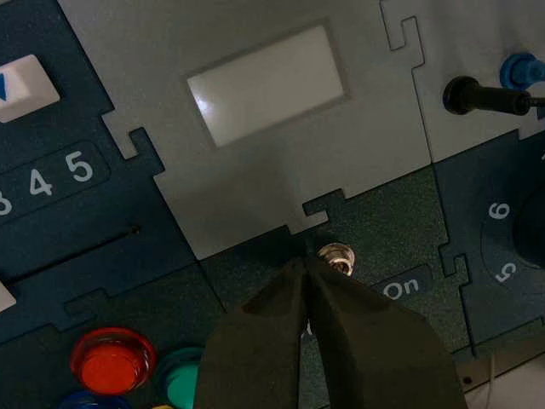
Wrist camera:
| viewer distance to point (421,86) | 13.1 cm |
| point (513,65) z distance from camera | 13.0 cm |
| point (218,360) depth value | 6.3 cm |
